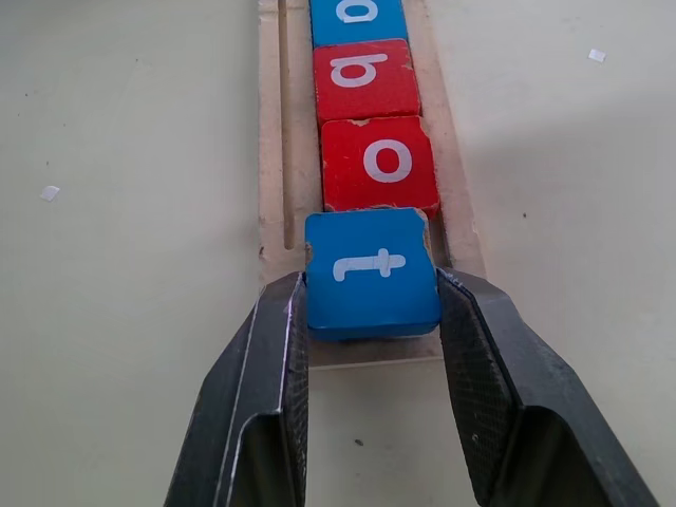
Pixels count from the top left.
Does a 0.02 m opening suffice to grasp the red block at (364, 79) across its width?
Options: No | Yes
No
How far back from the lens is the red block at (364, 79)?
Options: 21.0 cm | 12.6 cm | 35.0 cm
12.6 cm
